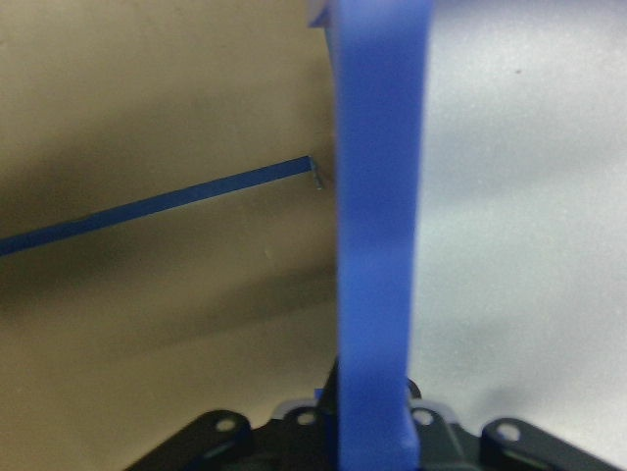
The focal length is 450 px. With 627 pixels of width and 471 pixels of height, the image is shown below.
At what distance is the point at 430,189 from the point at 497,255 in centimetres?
7.4

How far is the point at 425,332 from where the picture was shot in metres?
0.341

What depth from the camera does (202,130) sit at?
270 mm

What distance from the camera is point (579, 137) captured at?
307 mm

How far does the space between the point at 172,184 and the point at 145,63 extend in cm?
7.0

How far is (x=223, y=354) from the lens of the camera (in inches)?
12.64

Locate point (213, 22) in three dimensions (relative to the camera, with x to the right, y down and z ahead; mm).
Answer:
(-58, -119, 252)

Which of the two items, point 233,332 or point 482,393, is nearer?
point 233,332

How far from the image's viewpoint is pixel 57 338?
29.4 centimetres

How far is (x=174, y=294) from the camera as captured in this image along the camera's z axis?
0.983ft

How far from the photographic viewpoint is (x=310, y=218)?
0.985 feet

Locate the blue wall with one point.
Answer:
[377, 246]

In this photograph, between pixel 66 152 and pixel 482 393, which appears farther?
pixel 482 393

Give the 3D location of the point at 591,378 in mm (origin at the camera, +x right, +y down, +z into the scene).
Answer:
(234, 122, 387)

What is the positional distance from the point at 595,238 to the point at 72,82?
0.363 m

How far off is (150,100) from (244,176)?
0.224ft

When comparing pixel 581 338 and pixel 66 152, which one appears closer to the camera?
pixel 66 152

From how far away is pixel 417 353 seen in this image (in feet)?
1.137
